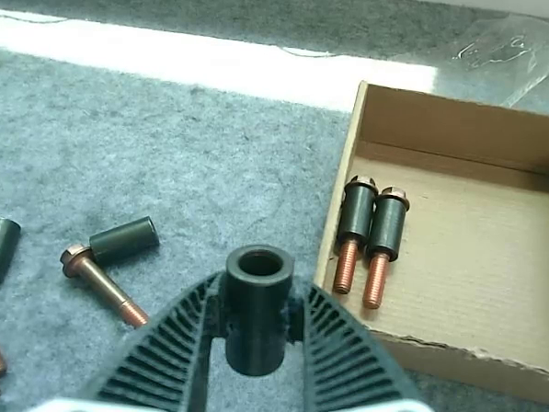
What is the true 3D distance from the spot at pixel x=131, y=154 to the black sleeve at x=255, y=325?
20.6 cm
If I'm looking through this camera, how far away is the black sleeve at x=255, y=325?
11.3 cm
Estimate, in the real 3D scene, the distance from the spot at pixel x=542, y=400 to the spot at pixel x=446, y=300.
6.2 cm
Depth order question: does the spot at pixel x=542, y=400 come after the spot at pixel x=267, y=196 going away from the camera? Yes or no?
no
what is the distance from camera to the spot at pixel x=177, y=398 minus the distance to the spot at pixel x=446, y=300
-14.7 cm
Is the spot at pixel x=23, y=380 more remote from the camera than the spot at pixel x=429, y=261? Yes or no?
no
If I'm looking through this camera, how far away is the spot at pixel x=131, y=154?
28.5 cm
